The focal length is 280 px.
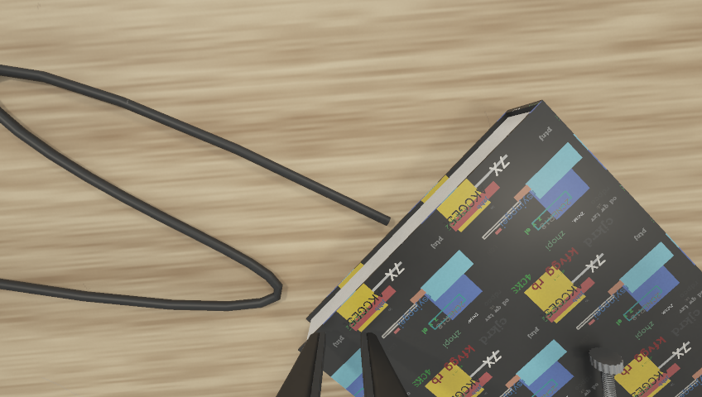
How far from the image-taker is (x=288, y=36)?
0.371ft

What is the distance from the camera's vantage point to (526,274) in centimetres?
10.6

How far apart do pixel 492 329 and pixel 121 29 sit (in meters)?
0.188

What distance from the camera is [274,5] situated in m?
0.111

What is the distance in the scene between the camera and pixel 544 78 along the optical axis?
0.385 ft

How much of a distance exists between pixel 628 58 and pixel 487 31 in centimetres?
6.1

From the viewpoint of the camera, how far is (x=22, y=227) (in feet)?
0.401

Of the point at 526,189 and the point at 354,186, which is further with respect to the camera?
the point at 354,186

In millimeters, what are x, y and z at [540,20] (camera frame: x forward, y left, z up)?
(114, -77, 72)

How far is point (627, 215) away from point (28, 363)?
0.264m

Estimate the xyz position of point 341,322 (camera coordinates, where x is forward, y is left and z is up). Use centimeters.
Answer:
(10.7, 0.4, -4.7)

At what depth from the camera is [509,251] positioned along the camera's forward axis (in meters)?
0.104

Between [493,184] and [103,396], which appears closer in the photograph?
[493,184]

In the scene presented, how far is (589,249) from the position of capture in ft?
0.344

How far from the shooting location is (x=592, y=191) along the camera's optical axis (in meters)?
0.102

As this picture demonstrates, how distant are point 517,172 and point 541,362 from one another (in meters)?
0.077

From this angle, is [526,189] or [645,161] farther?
[645,161]
